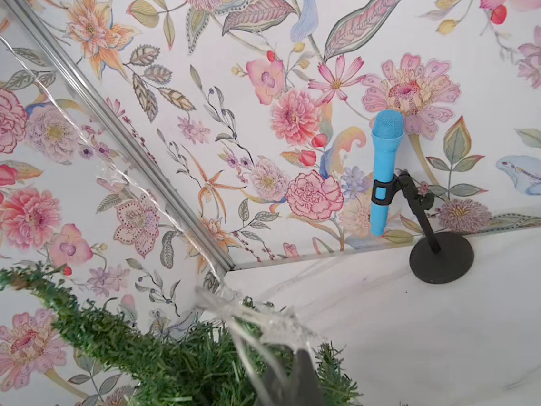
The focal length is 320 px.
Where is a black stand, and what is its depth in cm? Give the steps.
Pixel: (443, 252)
Edge pixels: (395, 177), (454, 280)
Size in the image = √((454 − 395)² + (280 − 177)²) = 119 px
True size ≈ 20.1 cm
Depth = focal length × true size / size in the image = 320 × 20.1 / 119 = 54.1 cm
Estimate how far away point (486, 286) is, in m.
0.519
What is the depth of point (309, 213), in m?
0.791
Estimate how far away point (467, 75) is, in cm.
48.0
